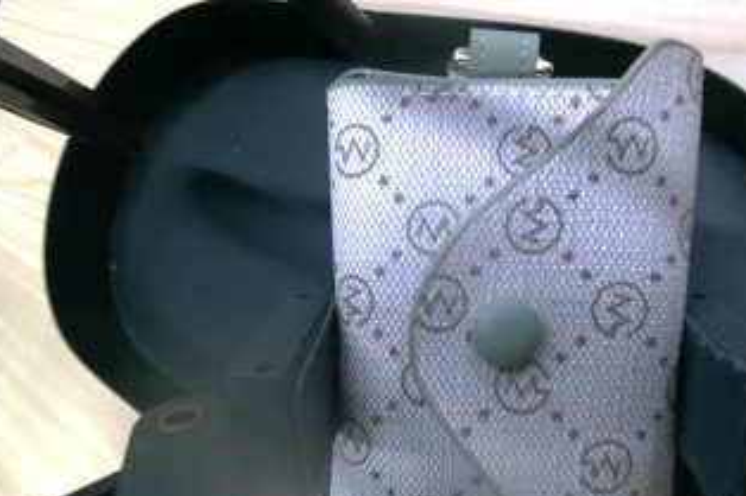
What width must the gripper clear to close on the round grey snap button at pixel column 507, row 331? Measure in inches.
0.4 inches
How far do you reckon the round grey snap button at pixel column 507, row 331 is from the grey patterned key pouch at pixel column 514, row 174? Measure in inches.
0.9 inches
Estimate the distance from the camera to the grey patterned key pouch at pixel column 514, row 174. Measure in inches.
3.0 inches
